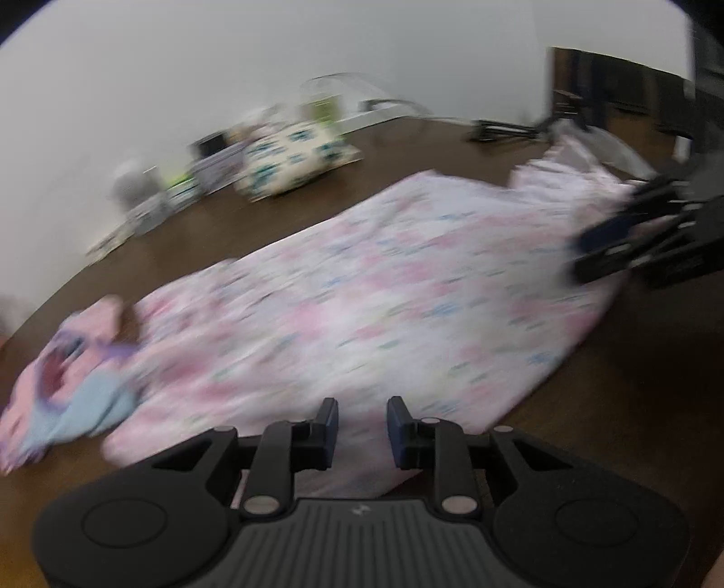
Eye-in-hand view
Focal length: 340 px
The picture puts the spot at pixel column 97, row 165 at a depth of 40.8 cm.
By my estimate, the spot at pixel column 261, row 97 is 51.6 cm from the camera.
Measured in 3D, the distance from the spot at pixel column 219, row 245 to the spot at pixel column 522, row 116 is 110.1 cm.
